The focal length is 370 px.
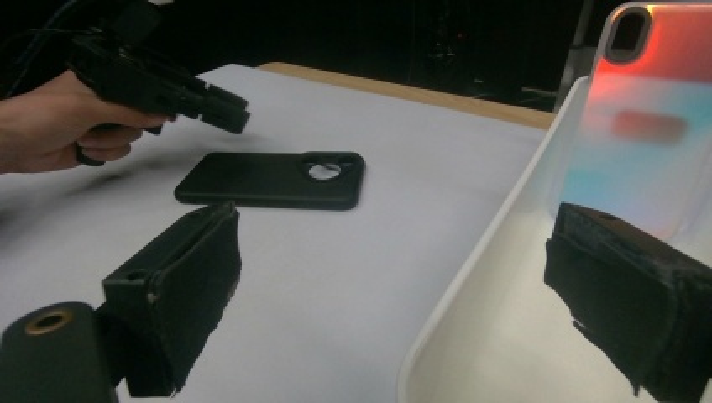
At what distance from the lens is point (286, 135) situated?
1.377 feet

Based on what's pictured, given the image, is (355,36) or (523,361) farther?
(355,36)

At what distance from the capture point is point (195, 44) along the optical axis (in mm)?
1245

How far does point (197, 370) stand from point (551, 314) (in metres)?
0.20

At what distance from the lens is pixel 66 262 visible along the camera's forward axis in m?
0.27

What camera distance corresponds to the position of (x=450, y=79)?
77.14 inches

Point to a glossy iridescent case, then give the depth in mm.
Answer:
(638, 126), 246 mm

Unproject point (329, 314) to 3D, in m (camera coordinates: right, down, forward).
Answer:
(-0.015, 0.069, 0.219)

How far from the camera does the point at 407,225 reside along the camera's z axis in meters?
0.28

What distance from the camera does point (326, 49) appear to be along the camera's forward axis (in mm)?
1564

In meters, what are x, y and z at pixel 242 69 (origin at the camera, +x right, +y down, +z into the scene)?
(-0.196, -0.228, 0.634)

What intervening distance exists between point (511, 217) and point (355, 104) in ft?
1.17

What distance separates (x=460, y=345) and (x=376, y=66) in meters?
1.58

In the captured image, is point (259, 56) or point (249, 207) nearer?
point (249, 207)

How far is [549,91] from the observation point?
70.31 inches

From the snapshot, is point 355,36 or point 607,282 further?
point 355,36

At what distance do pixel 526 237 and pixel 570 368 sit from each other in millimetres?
77

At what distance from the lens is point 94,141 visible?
30.9 cm
